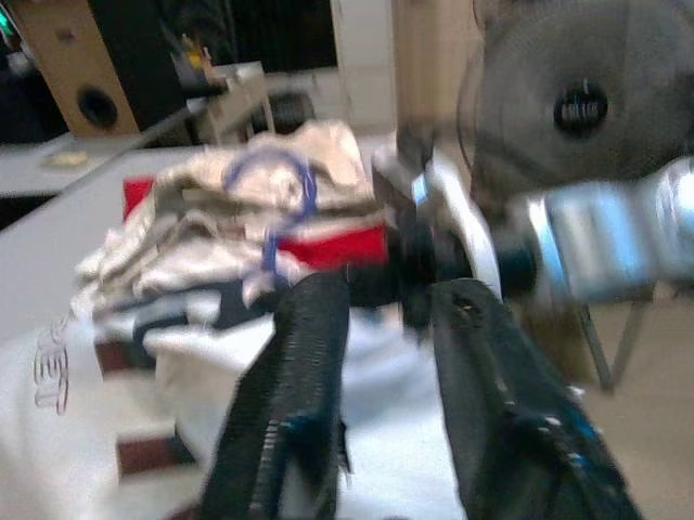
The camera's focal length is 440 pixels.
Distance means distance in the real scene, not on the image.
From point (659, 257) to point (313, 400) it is 220 millimetres.
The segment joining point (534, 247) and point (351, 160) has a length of 556 millimetres.
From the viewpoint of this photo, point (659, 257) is 215 millimetres away.
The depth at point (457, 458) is 78 millimetres.
